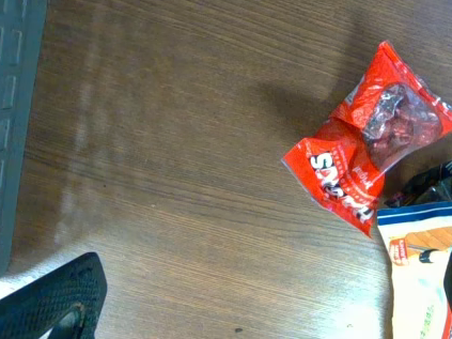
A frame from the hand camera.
Q: Straight-line distance, gripper fingertips to the red snack bag at 391,118?
a. 4.6 inches b. 9.6 inches
A: b.
